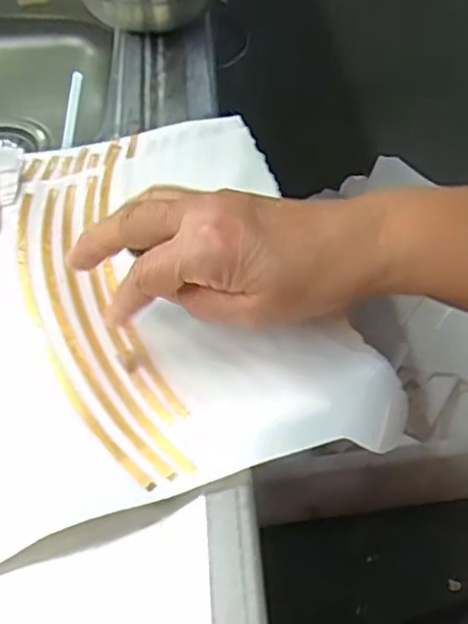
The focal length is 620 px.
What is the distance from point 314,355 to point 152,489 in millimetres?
109

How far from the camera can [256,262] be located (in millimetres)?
276

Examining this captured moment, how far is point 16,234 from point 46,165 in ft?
0.257

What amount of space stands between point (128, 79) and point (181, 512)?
1.256 ft

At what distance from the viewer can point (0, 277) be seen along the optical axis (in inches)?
14.99

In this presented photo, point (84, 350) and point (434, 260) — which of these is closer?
point (434, 260)

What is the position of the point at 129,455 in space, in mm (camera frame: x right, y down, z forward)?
(-50, 70, 301)

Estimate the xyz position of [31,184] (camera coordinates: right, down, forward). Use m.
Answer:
(-0.137, -0.086, 0.441)

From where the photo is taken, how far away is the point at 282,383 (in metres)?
0.321

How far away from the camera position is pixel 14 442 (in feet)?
1.037

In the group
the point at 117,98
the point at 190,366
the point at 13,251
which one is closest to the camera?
the point at 190,366

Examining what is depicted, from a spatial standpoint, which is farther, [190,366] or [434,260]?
[190,366]

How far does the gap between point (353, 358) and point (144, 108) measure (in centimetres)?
29.2

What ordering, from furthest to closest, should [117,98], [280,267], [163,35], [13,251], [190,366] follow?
[163,35]
[117,98]
[13,251]
[190,366]
[280,267]

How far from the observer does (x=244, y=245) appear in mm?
275

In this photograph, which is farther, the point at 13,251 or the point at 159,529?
the point at 13,251

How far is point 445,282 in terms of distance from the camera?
292mm

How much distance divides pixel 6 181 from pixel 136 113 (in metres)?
0.123

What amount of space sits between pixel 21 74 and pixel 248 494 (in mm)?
650

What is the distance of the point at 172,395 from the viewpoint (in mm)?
324

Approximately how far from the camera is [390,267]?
11.11 inches

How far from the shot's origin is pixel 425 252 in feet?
0.919

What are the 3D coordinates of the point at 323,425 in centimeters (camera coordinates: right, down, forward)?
(4.5, 5.7, 30.7)
